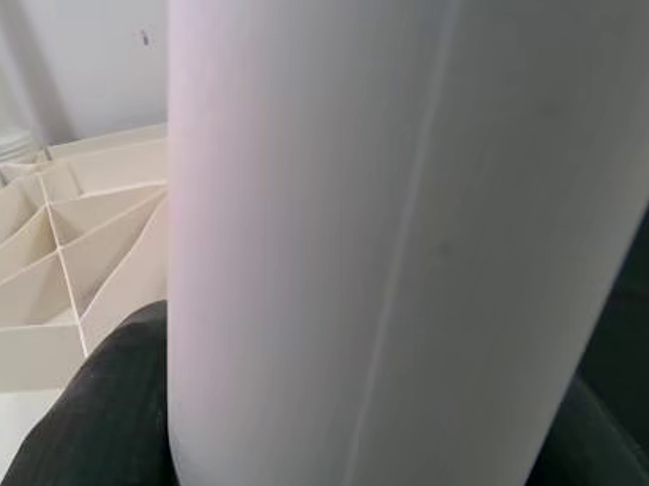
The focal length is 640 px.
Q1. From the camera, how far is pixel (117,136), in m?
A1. approximately 0.583m

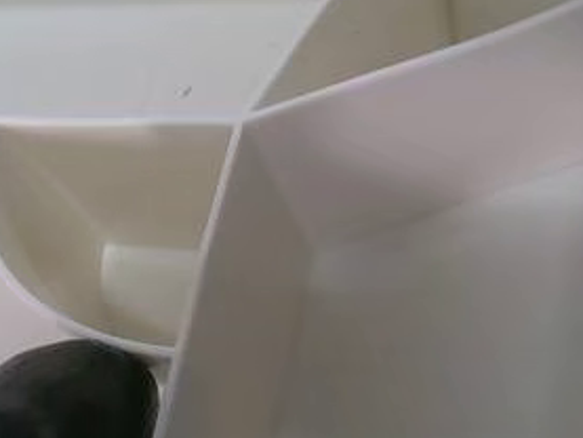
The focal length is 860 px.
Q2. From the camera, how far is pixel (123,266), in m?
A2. approximately 0.126m

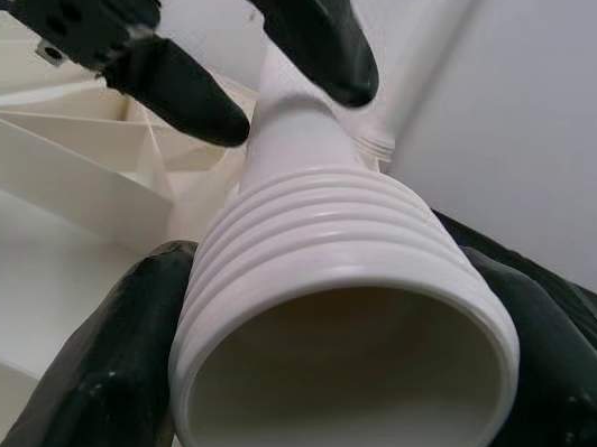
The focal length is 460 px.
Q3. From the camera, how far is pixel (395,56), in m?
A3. approximately 0.505m

